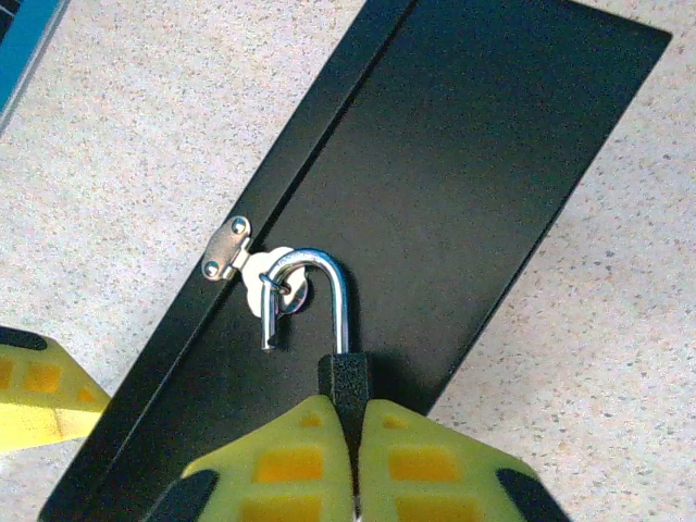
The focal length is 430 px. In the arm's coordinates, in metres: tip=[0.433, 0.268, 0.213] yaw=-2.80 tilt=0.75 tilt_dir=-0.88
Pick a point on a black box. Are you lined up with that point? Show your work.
Black box: at (468, 163)
Spot straight below the gripper: (448, 386)
Offset right in the picture ≈ 0.027 m
Offset up in the picture ≈ 0.067 m
Picture right, in the arm's axes = (cos(yaw), sin(yaw)) = (cos(-2.80), sin(-2.80)) = (-0.942, -0.335)
Picture up, in the arm's axes = (-sin(yaw), cos(yaw)) = (0.335, -0.942)
Move = offset right × picture right + offset up × picture up = 0.027 × (-0.942, -0.335) + 0.067 × (0.335, -0.942) = (-0.003, -0.072) m
New position = tip + move = (0.433, 0.268) + (-0.003, -0.072) = (0.430, 0.196) m
Distance to move = √((-0.003)² + (-0.072)²) = 0.072 m
Lined up (within 0.02 m)? 0.072 ≥ 0.02, so no
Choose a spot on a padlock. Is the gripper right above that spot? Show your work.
Padlock: at (346, 375)
Spot straight below the gripper: (448, 386)
Offset right in the picture ≈ -0.001 m
Offset up in the picture ≈ 0.010 m
Picture right, in the arm's axes = (cos(yaw), sin(yaw)) = (cos(-2.80), sin(-2.80)) = (-0.942, -0.335)
Picture up, in the arm's axes = (-sin(yaw), cos(yaw)) = (0.335, -0.942)
Move = offset right × picture right + offset up × picture up = -0.001 × (-0.942, -0.335) + 0.010 × (0.335, -0.942) = (0.004, -0.009) m
New position = tip + move = (0.433, 0.268) + (0.004, -0.009) = (0.437, 0.259) m
Distance to move = √(0.004² + (-0.009)²) = 0.010 m
Lined up (within 0.02 m)? 0.010 < 0.02, so yes
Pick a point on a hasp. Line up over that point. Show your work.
Hasp: at (226, 248)
Spot straight below the gripper: (448, 386)
Offset right in the picture ≈ -0.047 m
Offset up in the picture ≈ 0.049 m
Picture right, in the arm's axes = (cos(yaw), sin(yaw)) = (cos(-2.80), sin(-2.80)) = (-0.942, -0.335)
Picture up, in the arm's axes = (-sin(yaw), cos(yaw)) = (0.335, -0.942)
Move = offset right × picture right + offset up × picture up = -0.047 × (-0.942, -0.335) + 0.049 × (0.335, -0.942) = (0.061, -0.030) m
New position = tip + move = (0.433, 0.268) + (0.061, -0.030) = (0.494, 0.238) m
Distance to move = √(0.061² + (-0.030)²) = 0.068 m
Lined up before the move (within 0.02 m)? 0.068 ≥ 0.02, so no
